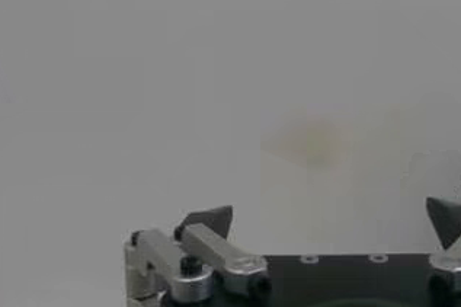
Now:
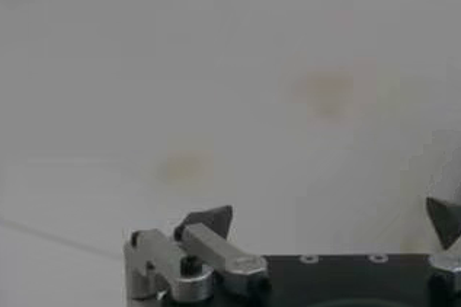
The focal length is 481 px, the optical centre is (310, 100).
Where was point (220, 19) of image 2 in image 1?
[185, 93]
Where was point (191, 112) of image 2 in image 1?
[174, 195]
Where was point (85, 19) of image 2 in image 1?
[47, 123]
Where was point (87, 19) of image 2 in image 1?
[50, 122]
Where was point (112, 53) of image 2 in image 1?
[81, 151]
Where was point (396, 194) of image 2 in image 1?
[411, 235]
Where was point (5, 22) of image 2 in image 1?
out of view
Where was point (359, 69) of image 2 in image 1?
[342, 112]
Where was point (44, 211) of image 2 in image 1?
out of view
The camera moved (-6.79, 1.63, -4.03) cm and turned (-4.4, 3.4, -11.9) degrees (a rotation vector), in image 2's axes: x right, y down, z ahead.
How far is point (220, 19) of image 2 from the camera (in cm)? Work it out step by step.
Same point in image 1: (185, 93)
Lens distortion: small
Without the rotation = (185, 93) rotated by (4.4, -3.4, 11.9) degrees = (161, 26)
Parallax in x = 161 - 220 = -59 px
Pixels from centre = 161 - 310 = -149 px
Depth = (focal length * move right - pixels from centre * move ahead) / parallax = (481 * (-6.79) - (-149) * (-4.03)) / (-59) = (-3265.99 - 600.47) / (-59) = -3866.46 / (-59) = 65.5 cm
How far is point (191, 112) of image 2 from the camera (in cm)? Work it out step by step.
Same point in image 1: (174, 195)
Lens distortion: small
Without the rotation = (174, 195) rotated by (4.4, -3.4, 11.9) degrees = (131, 126)
Parallax in x = 131 - 191 = -60 px
Pixels from centre = 131 - 310 = -179 px
Depth = (focal length * move right - pixels from centre * move ahead) / parallax = (481 * (-6.79) - (-179) * (-4.03)) / (-60) = (-3265.99 - 721.37) / (-60) = -3987.36 / (-60) = 66.5 cm
